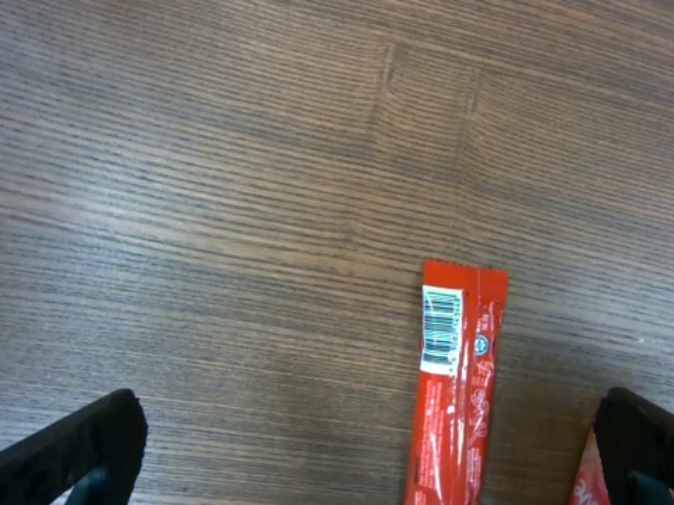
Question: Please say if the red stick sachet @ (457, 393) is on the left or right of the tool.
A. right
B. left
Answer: A.

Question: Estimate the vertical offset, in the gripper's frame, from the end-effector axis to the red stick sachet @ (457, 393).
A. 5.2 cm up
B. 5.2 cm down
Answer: B.

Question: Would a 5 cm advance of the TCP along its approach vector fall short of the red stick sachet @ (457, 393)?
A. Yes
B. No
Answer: A.

